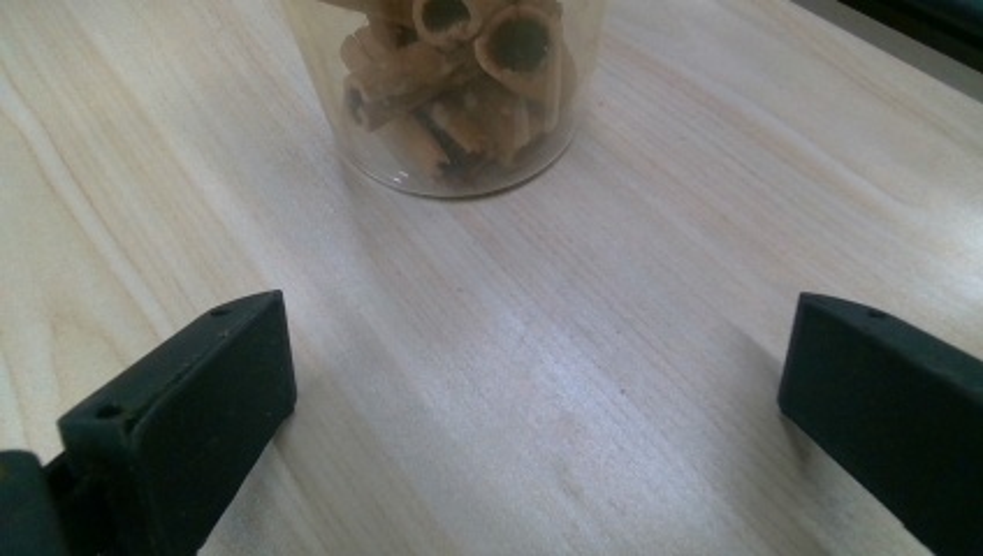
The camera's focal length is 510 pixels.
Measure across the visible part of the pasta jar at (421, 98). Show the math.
True size ≈ 5.7 cm
Edges: (321, 98), (580, 98)
Size in pixels = 580 - 321 = 259 px
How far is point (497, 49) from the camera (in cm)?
9.1
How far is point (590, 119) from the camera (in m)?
0.129
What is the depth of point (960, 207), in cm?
11.8
